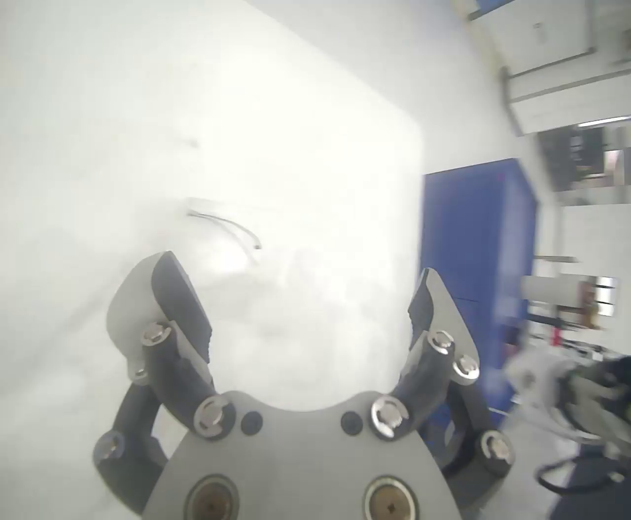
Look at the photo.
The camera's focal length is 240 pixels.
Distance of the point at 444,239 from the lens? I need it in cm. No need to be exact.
About 56 centimeters.
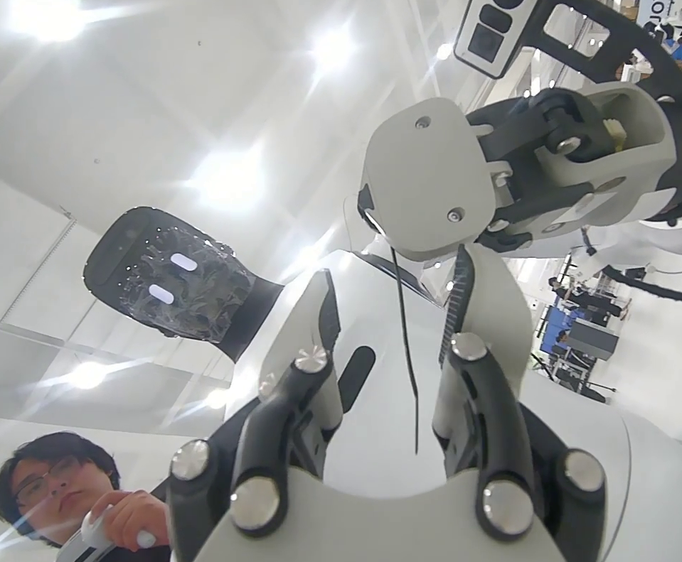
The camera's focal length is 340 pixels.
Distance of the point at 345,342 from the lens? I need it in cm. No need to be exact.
About 36 centimeters.
